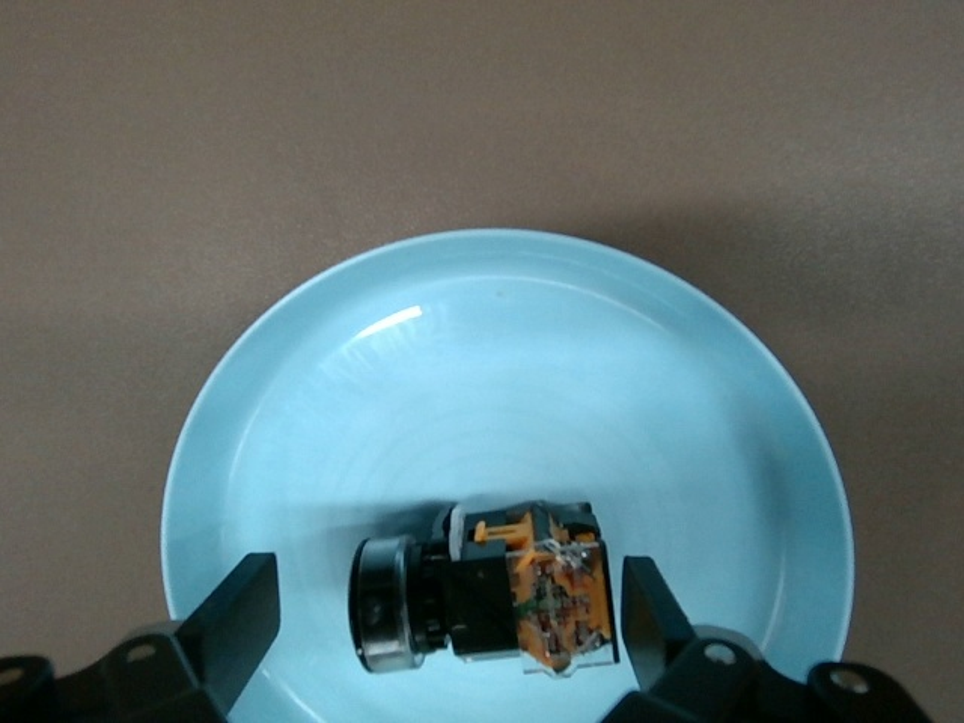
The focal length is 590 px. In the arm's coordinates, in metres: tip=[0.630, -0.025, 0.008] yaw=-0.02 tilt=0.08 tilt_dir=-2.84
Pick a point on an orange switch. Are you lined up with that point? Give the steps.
Orange switch: at (485, 604)
Going straight down, the gripper lands at: (450, 588)
Offset right in the picture ~ 0.012 m
Offset up in the picture ~ 0.007 m, ignoring height (the point only appears below the landing spot because of the viewpoint)
Picture right, in the arm's axes = (cos(yaw), sin(yaw)) = (cos(-0.02), sin(-0.02)) = (1.000, -0.020)
Picture up, in the arm's axes = (-sin(yaw), cos(yaw)) = (0.020, 1.000)
Move = offset right * picture right + offset up * picture up = 0.012 * (1.000, -0.020) + 0.007 * (0.020, 1.000) = (0.012, 0.007) m
Target = tip + move = (0.630, -0.025) + (0.012, 0.007) = (0.642, -0.018) m
Distance to move = sqrt(0.012**2 + 0.007**2) = 0.014 m
Lined up (within 0.02 m)? 0.014 < 0.02, so yes
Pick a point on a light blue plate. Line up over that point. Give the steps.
Light blue plate: at (514, 377)
Going straight down, the gripper lands at: (450, 588)
Offset right in the picture ~ 0.019 m
Offset up in the picture ~ 0.059 m
Picture right, in the arm's axes = (cos(yaw), sin(yaw)) = (cos(-0.02), sin(-0.02)) = (1.000, -0.020)
Picture up, in the arm's axes = (-sin(yaw), cos(yaw)) = (0.020, 1.000)
Move = offset right * picture right + offset up * picture up = 0.019 * (1.000, -0.020) + 0.059 * (0.020, 1.000) = (0.020, 0.059) m
Target = tip + move = (0.630, -0.025) + (0.020, 0.059) = (0.650, 0.034) m
Distance to move = sqrt(0.020**2 + 0.059**2) = 0.062 m
Lined up to begin with (within 0.02 m)? 0.062 >= 0.02, so no
